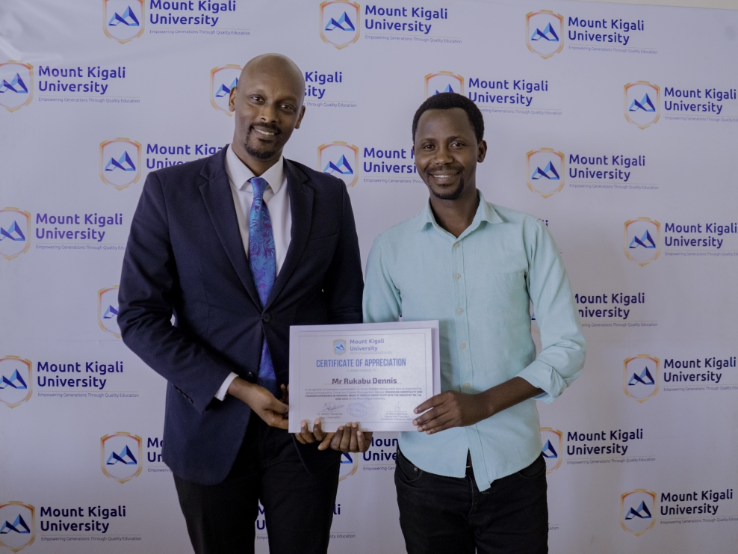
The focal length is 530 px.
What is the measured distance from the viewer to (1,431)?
2.49 meters

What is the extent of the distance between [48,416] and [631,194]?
9.99 ft

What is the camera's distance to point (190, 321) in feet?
4.96

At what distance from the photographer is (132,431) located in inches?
99.4

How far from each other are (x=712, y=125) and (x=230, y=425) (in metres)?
2.75

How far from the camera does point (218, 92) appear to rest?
250cm

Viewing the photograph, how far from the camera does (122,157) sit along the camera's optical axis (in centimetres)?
249

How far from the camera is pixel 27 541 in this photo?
2531 millimetres

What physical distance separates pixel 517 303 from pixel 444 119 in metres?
0.57

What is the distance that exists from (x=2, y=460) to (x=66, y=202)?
1257 millimetres

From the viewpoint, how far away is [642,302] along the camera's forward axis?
267cm

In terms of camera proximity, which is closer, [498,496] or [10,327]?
[498,496]

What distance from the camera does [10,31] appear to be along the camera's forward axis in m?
2.45

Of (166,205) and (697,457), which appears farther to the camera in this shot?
(697,457)

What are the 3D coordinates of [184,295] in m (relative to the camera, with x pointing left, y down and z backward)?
(0.53, 0.05, -1.51)

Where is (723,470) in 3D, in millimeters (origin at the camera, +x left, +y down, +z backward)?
(-1838, 1003, -2737)

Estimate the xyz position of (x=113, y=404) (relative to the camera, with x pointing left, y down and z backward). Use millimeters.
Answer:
(1217, 606, -2514)

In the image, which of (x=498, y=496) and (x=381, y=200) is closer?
(x=498, y=496)

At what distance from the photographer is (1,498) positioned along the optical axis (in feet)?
8.21

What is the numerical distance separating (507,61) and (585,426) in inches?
73.2

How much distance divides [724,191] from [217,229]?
2.59 m
